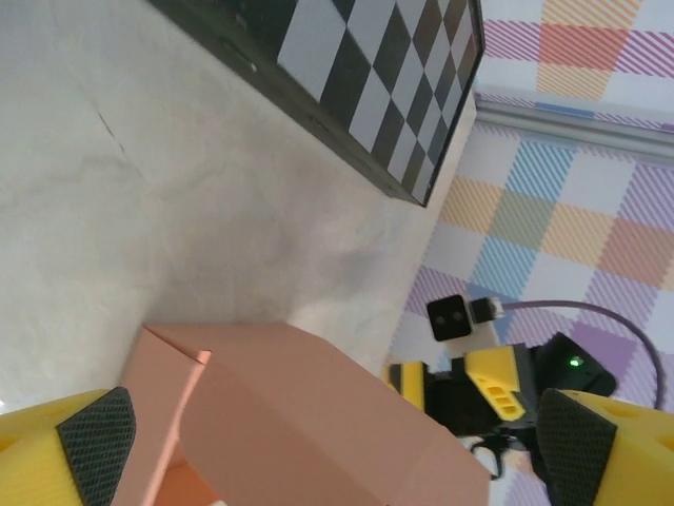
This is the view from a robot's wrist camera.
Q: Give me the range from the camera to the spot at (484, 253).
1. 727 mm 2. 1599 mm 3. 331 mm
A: 1. 727 mm
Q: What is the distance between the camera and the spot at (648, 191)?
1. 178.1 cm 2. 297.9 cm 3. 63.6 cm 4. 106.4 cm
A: 3. 63.6 cm
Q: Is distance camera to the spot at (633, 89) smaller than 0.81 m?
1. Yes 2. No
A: 1. Yes
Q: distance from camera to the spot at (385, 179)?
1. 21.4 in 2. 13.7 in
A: 2. 13.7 in
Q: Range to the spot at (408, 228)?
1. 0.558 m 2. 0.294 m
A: 1. 0.558 m
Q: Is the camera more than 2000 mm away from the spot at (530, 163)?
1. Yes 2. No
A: 2. No
